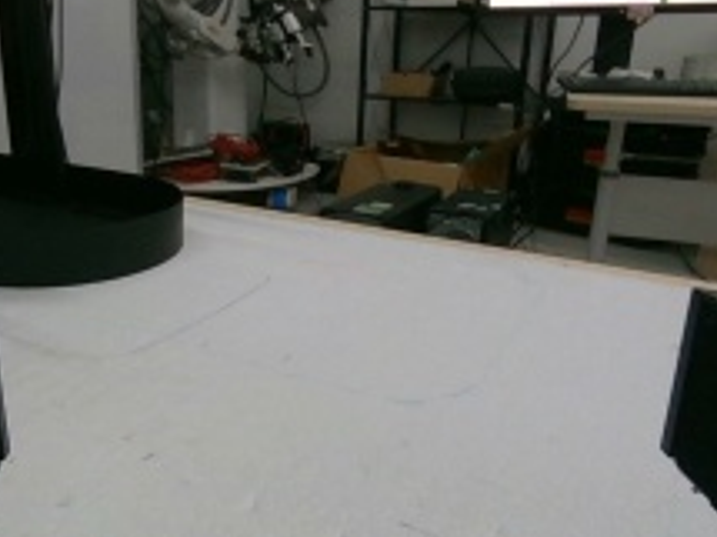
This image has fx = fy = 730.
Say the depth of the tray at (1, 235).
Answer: 14.0 inches
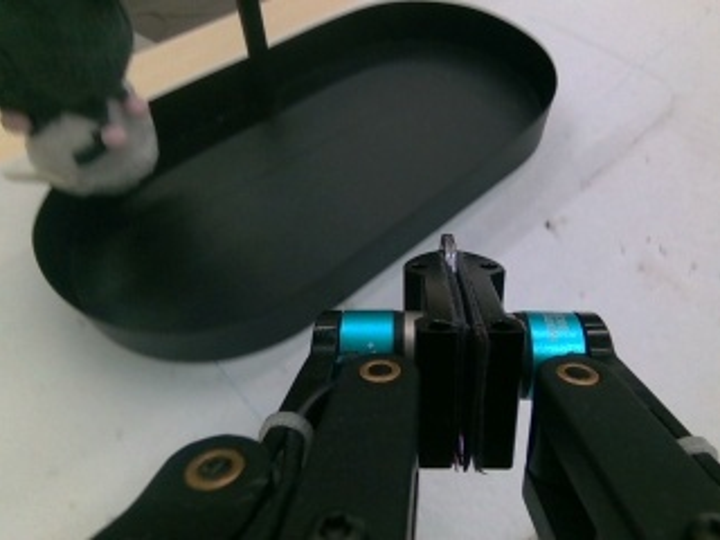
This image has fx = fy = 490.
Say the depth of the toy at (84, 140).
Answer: 8.1 inches
